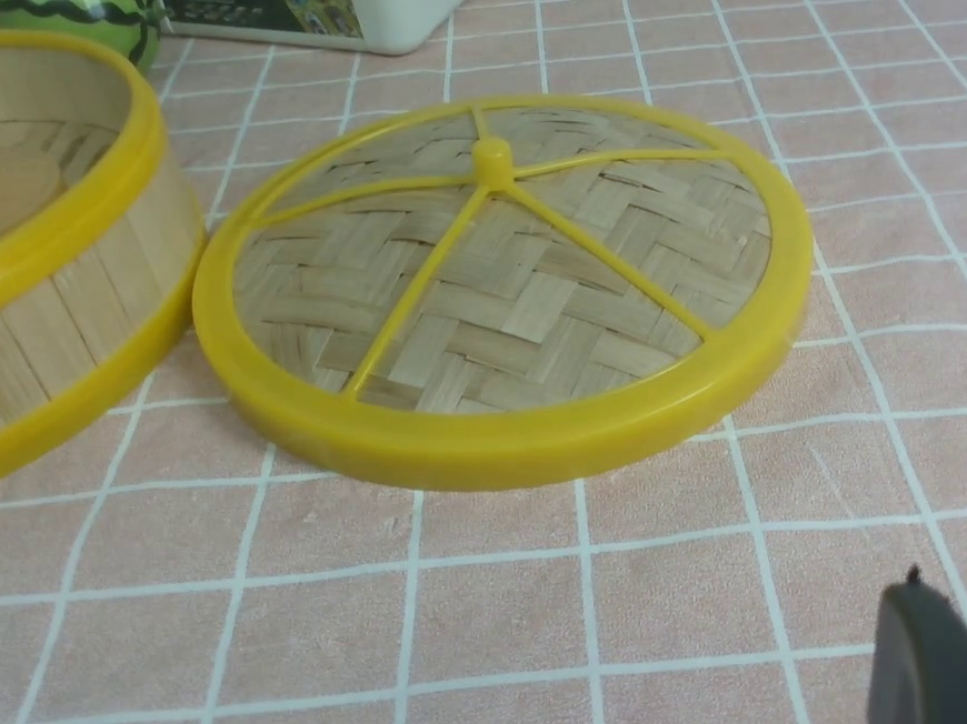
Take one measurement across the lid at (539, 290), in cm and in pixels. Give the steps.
Real span ~ 21.3 cm
Edge pixels: (196, 313), (809, 273)
Span in pixels = sqrt((809 - 196)**2 + (313 - 273)**2) = 614 px
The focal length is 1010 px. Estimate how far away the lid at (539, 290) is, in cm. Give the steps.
Depth = focal length * real span / span in pixels = 1010 * 21.3 / 614 = 35.0 cm
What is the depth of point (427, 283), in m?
0.338
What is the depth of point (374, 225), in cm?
36.4
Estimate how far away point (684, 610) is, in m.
0.268
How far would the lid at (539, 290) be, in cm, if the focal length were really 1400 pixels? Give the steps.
Depth = focal length * real span / span in pixels = 1400 * 21.3 / 614 = 48.6 cm
